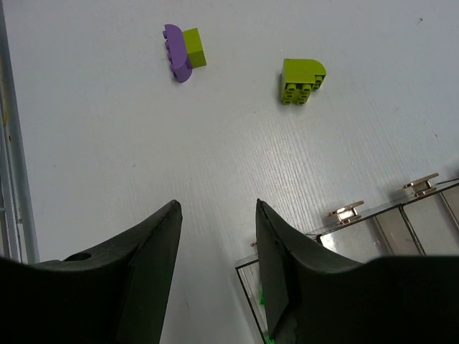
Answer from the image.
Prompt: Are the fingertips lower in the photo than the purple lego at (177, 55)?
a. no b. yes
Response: b

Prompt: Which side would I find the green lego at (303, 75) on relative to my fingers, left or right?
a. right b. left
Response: a

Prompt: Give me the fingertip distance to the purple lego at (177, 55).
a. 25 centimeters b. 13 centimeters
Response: a

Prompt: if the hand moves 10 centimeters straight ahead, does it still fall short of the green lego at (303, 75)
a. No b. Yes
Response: b

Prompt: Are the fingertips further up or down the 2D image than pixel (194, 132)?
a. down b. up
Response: a

